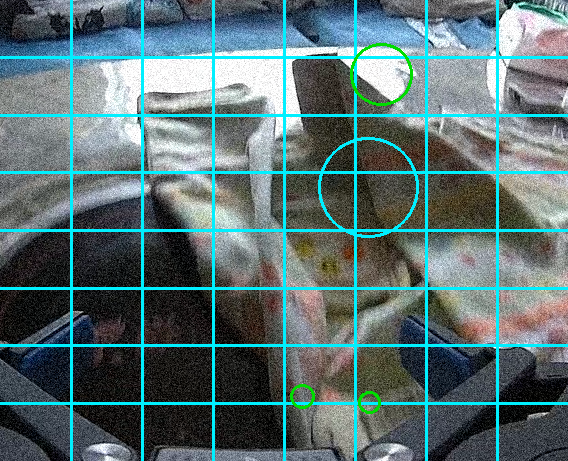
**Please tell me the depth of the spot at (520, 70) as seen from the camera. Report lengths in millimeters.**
529

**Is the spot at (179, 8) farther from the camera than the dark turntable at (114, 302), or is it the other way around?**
spot at (179, 8)

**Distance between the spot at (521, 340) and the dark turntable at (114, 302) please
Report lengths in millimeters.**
211

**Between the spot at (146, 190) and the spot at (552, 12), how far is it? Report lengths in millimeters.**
2048

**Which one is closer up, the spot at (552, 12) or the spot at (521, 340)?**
spot at (521, 340)

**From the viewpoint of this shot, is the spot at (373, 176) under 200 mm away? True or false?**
False

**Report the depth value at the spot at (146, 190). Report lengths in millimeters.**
311

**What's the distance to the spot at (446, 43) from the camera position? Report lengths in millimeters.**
1501

